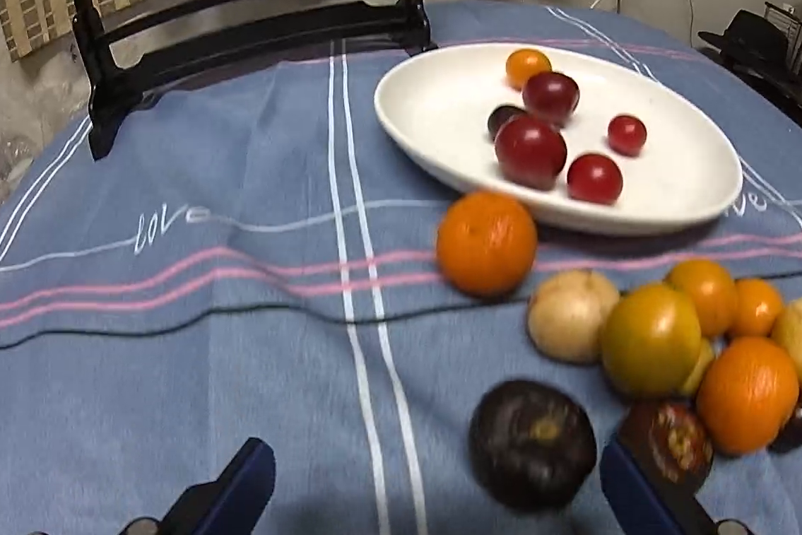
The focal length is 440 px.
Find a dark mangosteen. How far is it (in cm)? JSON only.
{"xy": [532, 454], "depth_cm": 13.0}
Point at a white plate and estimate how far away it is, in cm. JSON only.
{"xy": [437, 113], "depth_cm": 28.6}
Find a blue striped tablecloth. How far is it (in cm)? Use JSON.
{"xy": [189, 311], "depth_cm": 18.1}
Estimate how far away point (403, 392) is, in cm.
16.4
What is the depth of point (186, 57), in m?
0.33
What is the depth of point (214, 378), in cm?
16.2
